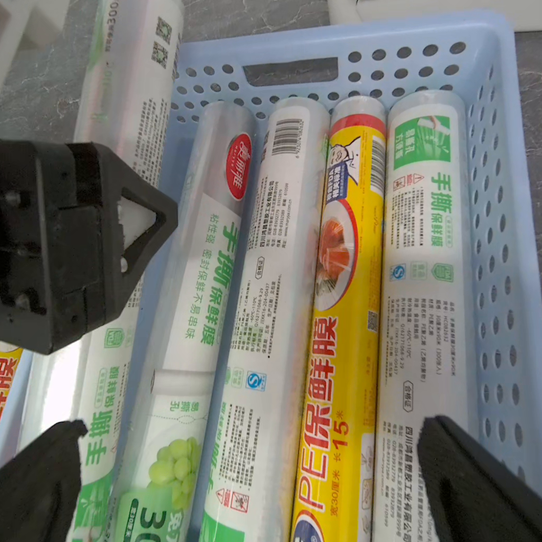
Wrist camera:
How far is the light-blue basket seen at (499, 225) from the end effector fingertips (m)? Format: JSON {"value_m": 0.16}
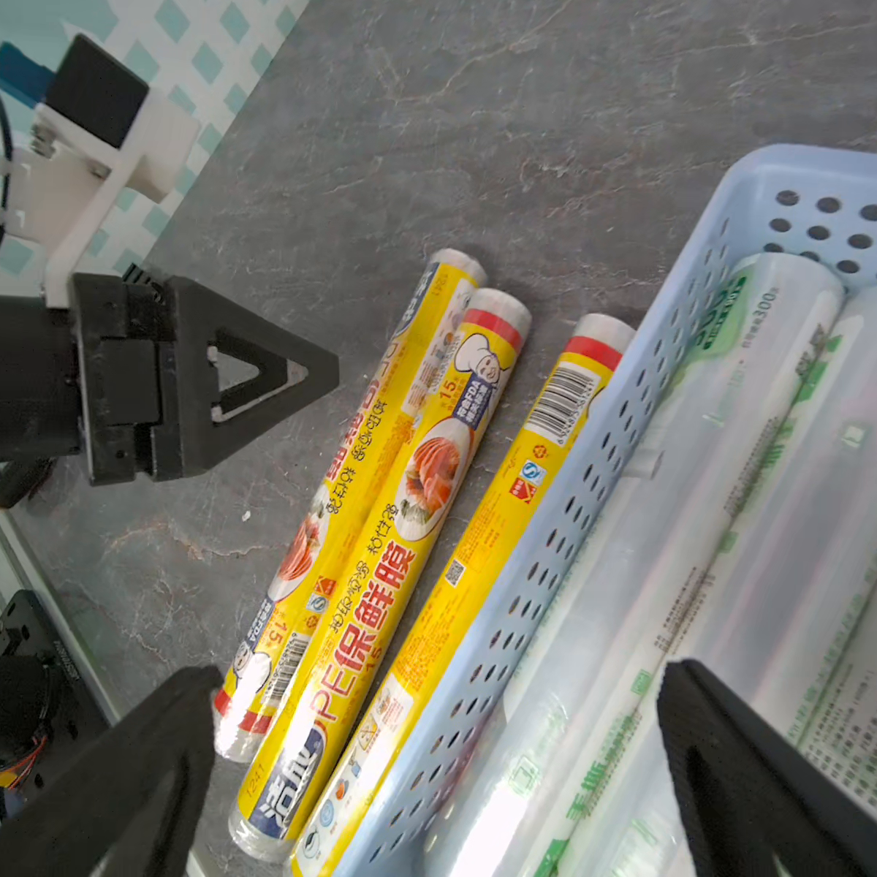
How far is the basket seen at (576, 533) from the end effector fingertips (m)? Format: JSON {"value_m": 0.14}
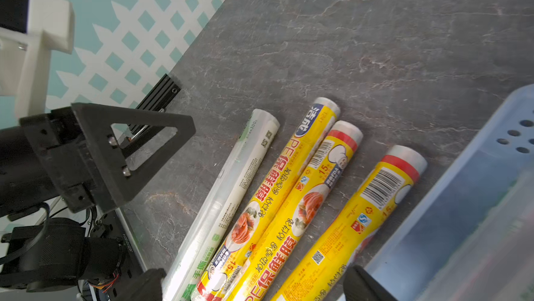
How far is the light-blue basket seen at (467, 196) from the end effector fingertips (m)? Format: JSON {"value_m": 0.26}
